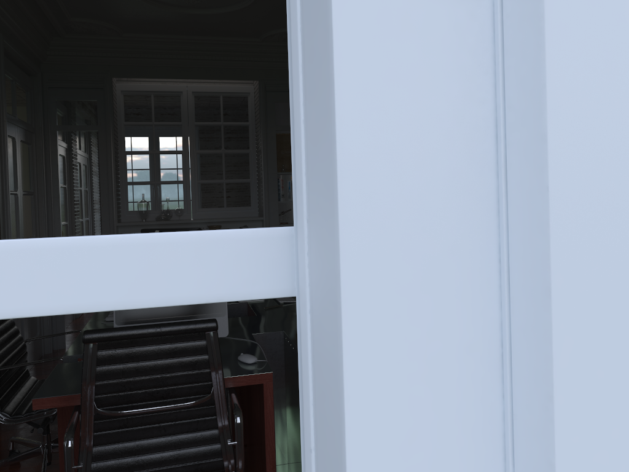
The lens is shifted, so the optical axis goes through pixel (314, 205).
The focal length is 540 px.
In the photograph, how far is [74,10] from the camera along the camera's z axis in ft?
14.6

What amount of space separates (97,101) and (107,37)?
64cm

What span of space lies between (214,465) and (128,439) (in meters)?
0.32

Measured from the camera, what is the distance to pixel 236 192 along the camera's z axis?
6.09 meters

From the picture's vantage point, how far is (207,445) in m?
1.93

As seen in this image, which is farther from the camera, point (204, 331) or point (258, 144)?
point (258, 144)

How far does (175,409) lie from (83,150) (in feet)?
22.4

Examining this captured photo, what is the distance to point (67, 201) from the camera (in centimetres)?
655

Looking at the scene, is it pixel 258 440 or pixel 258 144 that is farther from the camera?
pixel 258 144

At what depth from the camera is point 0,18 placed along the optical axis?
397 centimetres

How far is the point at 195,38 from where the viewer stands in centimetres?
527

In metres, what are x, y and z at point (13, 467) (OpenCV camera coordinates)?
(-1.64, 1.42, 2.96)

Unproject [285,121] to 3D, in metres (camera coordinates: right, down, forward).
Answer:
(-0.43, -1.24, 8.09)

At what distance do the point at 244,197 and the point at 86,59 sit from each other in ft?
6.96

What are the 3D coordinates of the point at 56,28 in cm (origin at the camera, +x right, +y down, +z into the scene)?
(-229, -157, 483)

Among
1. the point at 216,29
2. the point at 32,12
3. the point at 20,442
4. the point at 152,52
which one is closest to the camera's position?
the point at 20,442

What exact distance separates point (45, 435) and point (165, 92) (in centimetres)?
390

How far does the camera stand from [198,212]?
598 cm

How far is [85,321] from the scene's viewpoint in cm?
654

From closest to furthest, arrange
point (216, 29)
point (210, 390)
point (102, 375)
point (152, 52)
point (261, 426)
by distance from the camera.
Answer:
point (102, 375)
point (210, 390)
point (261, 426)
point (216, 29)
point (152, 52)

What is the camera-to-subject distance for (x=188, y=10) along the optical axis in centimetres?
451

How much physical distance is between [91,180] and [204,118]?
318cm
